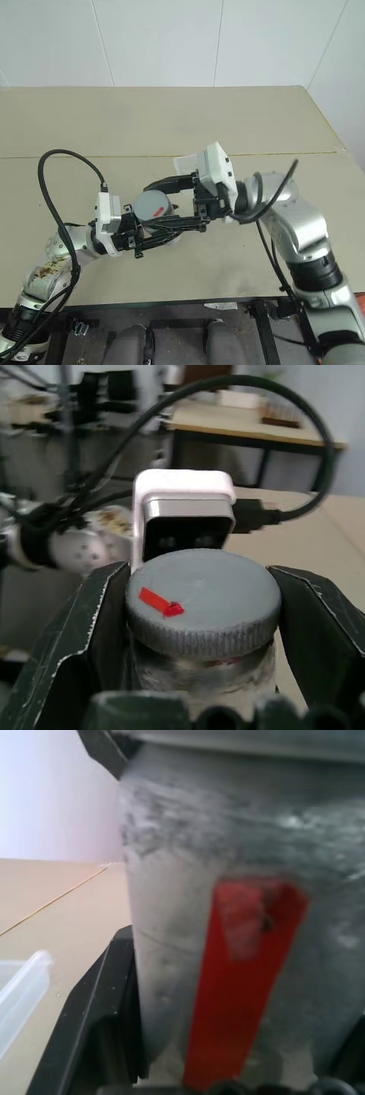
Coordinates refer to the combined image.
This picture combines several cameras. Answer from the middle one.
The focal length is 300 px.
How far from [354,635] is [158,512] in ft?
0.27

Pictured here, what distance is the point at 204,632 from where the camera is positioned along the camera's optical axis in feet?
0.24

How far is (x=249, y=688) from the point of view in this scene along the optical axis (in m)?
0.08

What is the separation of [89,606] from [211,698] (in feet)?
0.14

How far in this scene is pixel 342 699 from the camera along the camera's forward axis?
0.212 ft

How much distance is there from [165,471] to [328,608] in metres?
0.09

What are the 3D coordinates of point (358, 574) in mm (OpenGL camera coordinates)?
(271, -41, -466)

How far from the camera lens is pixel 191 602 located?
82mm

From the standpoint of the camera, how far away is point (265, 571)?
0.319 feet

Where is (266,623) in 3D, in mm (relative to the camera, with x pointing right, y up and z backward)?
(22, -20, -79)

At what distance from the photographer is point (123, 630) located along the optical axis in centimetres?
8.4

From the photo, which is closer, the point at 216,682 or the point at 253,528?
the point at 216,682

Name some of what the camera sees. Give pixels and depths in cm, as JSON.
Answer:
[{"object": "round grey screw lid", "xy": [200, 600], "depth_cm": 8.3}]

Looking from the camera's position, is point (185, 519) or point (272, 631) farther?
point (185, 519)

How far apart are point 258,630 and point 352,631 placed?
0.86 inches

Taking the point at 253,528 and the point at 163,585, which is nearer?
the point at 163,585

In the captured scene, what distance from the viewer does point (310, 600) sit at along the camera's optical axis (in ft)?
0.25

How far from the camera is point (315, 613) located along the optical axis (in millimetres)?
72
